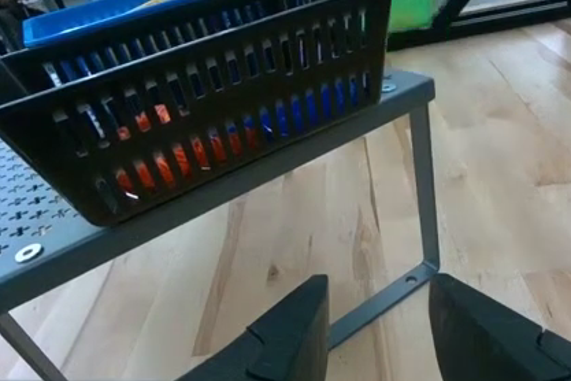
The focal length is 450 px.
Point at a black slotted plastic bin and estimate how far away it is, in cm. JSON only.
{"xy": [137, 107], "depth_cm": 14.6}
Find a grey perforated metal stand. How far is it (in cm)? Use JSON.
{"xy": [33, 244], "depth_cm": 16.2}
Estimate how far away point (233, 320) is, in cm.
29.8
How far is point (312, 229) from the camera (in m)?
0.358
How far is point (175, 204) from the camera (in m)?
0.171
